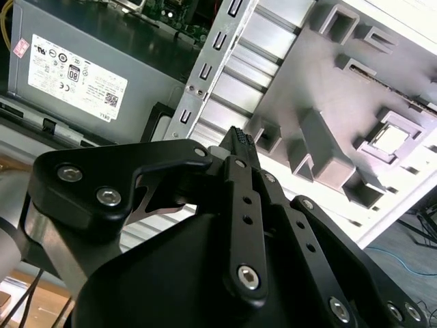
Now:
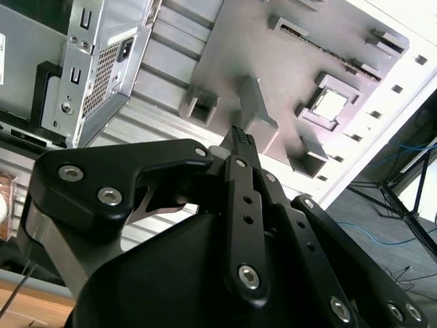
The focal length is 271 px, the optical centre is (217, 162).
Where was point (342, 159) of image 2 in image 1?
[396, 190]
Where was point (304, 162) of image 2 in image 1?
[357, 192]
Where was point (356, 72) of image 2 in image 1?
[421, 109]
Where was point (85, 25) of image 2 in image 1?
[204, 77]
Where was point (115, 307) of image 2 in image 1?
on the gripper
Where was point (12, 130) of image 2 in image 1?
hidden
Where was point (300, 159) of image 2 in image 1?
[354, 189]
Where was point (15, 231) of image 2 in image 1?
hidden
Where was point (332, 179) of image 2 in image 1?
[384, 209]
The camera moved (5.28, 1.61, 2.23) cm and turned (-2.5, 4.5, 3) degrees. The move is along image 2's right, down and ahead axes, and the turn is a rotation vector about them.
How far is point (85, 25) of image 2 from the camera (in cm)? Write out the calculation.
In image 1: (204, 77)
Lens distortion: small
With the camera's turn undone = (204, 77) rotated by (2.5, -4.5, -3) degrees = (177, 65)
Parallax in x = 177 - 85 = 92 px
Pixels from centre = 177 - 217 = -40 px
Depth = (focal length · move right - pixels from centre · move ahead) / parallax = (271 · 5.28 - (-40) · 2.23) / 92 = (1430.88 - (-89.2)) / 92 = 1520.08 / 92 = 16.5 cm
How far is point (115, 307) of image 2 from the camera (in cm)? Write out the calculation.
In image 1: it moves with the camera, so can't triangulate
Estimated depth ≈ 5.2 cm
